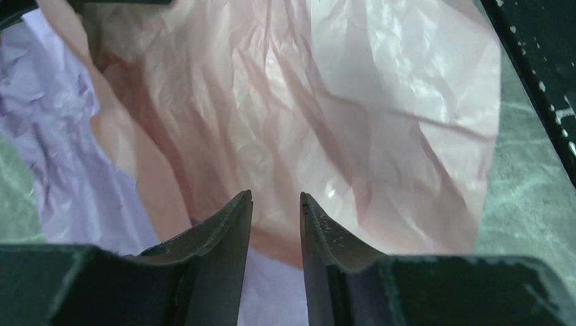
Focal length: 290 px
**Camera distance of the spot at (411, 170)? Measure in centimetres.**
20.4cm.

**closest to cam between the spot at (343, 184) and the spot at (111, 221)?**
The spot at (343, 184).

**Measure how much further back the spot at (105, 190) is relative to the spot at (555, 210). Measure in centimetres.**
9.9cm.

